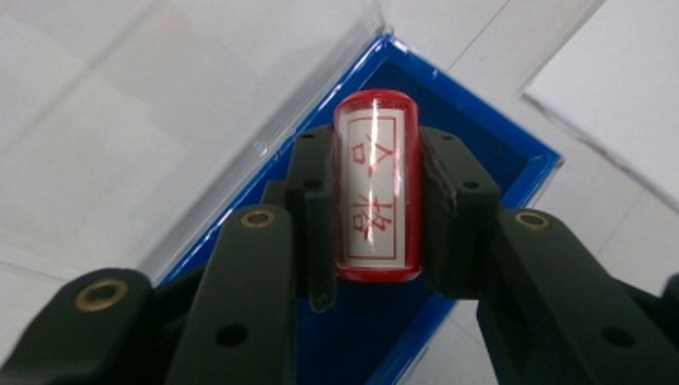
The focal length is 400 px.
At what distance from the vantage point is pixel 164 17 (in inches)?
6.89

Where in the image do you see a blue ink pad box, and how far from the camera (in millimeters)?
[471,133], 147 millimeters

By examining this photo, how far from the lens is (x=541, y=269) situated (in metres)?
0.065

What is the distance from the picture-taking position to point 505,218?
0.080 m

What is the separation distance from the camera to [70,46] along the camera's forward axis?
0.172 meters

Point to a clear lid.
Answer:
(142, 107)

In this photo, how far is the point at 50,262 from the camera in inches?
6.01

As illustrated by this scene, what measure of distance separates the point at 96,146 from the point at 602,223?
204 mm

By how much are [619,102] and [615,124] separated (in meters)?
0.010

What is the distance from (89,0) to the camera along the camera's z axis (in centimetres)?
17.7

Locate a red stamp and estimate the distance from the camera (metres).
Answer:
[376,185], 0.098 metres

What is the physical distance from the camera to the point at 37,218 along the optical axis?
0.514 ft

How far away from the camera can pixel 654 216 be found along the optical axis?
152 millimetres

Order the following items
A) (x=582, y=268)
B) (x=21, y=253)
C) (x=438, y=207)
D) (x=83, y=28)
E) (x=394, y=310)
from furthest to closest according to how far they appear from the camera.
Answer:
(x=83, y=28), (x=21, y=253), (x=394, y=310), (x=438, y=207), (x=582, y=268)

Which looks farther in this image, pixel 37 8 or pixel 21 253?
pixel 37 8

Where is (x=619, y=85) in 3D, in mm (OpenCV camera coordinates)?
(115, -44, 161)

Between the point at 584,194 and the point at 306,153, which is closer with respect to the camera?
the point at 306,153

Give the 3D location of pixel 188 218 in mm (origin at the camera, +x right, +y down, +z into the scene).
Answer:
(-59, 10, 156)

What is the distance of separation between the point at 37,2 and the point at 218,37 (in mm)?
83

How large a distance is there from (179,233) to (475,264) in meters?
0.115
